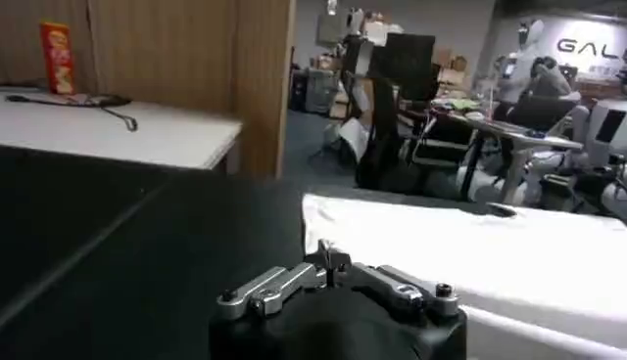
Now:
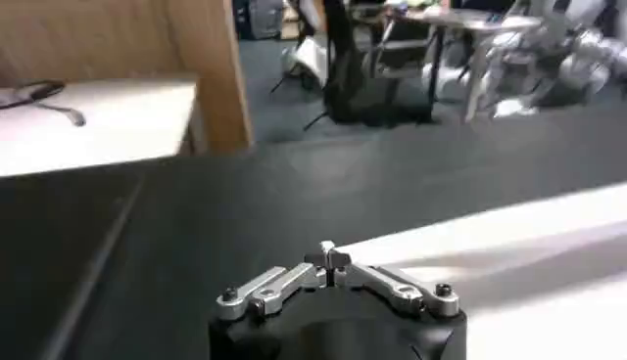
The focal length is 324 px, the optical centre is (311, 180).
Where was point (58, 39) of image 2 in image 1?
[140, 65]
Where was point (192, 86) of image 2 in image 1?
[238, 124]
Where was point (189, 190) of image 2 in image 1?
[208, 198]
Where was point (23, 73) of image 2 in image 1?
[101, 86]
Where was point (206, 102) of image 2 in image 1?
[246, 144]
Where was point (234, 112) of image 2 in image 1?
[269, 158]
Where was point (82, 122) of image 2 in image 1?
[135, 129]
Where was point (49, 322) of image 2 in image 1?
[37, 271]
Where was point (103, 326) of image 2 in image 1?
[84, 288]
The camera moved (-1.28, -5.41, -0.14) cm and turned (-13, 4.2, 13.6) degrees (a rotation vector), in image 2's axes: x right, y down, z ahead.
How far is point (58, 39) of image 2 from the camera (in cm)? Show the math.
Match in image 1: (140, 65)
Lens distortion: small
Corrected for the turn = (140, 65) rotated by (13, -4.2, -13.6) degrees = (53, 22)
Disparity in y = 22 - 39 = -17 px
Pixels from centre = 22 - 180 = -158 px
Depth = (focal length × move down - pixels from centre × move ahead) / disparity = (324 × (-5.41) - (-158) × (-0.14)) / (-17) = (-1752.84 - 22.12) / (-17) = -1774.96 / (-17) = 104.4 cm
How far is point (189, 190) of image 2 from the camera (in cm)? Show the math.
Match in image 1: (208, 198)
Lens distortion: small
Corrected for the turn = (208, 198) rotated by (13, -4.2, -13.6) degrees = (179, 152)
Disparity in y = 152 - 190 = -38 px
Pixels from centre = 152 - 180 = -28 px
Depth = (focal length × move down - pixels from centre × move ahead) / disparity = (324 × (-5.41) - (-28) × (-0.14)) / (-38) = (-1752.84 - 3.92) / (-38) = -1756.76 / (-38) = 46.2 cm
